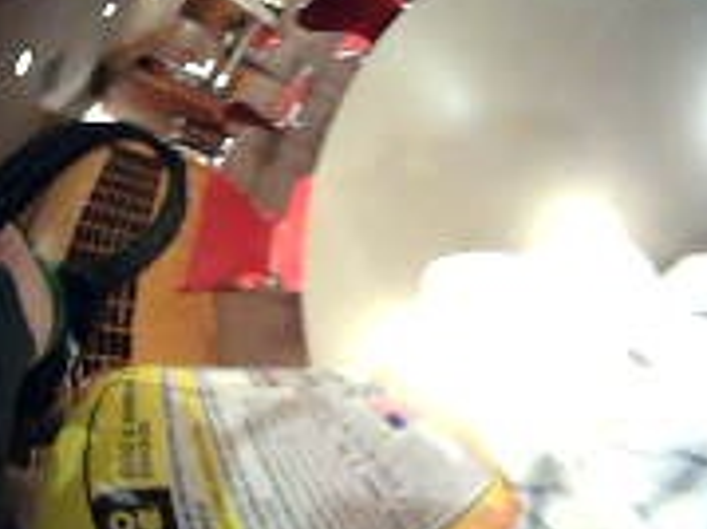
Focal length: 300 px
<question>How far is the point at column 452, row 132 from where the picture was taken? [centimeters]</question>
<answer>29.3</answer>
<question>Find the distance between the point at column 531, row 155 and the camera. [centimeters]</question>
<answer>22.0</answer>
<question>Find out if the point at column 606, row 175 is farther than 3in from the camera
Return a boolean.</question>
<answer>True</answer>
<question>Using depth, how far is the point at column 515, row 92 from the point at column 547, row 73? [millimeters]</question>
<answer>38</answer>
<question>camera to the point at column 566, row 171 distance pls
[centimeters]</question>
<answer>19.3</answer>
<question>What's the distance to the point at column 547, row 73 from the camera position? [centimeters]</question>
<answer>21.9</answer>
